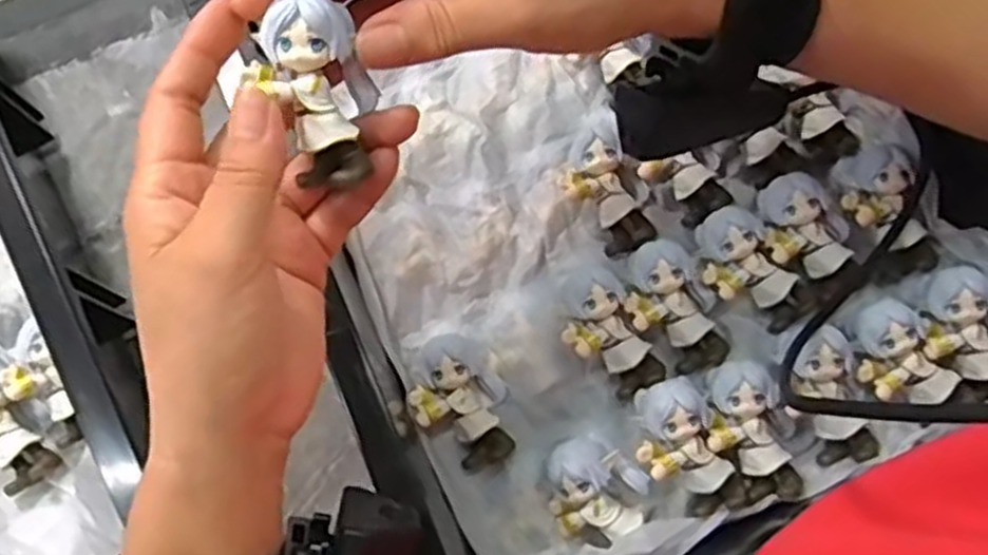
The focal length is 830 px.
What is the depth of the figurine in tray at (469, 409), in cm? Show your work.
Endpoints: (464, 336), (464, 470)
Physical size ≈ 6.1 cm
Apparent size = 470 - 336 = 134 px
Depth = focal length · physical size / apparent size = 830 · 6.1 / 134 = 37.8 cm
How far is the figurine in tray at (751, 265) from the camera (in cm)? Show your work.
Endpoints: (702, 221), (794, 312)
Physical size ≈ 5.9 cm
Apparent size = √((794 - 702)² + (312 - 221)²) = 129 px
Depth = focal length · physical size / apparent size = 830 · 5.9 / 129 = 38.0 cm
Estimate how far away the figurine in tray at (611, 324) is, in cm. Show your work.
Endpoints: (571, 272), (634, 394)
Physical size ≈ 6.3 cm
Apparent size = √((634 - 571)² + (394 - 272)²) = 137 px
Depth = focal length · physical size / apparent size = 830 · 6.3 / 137 = 38.2 cm
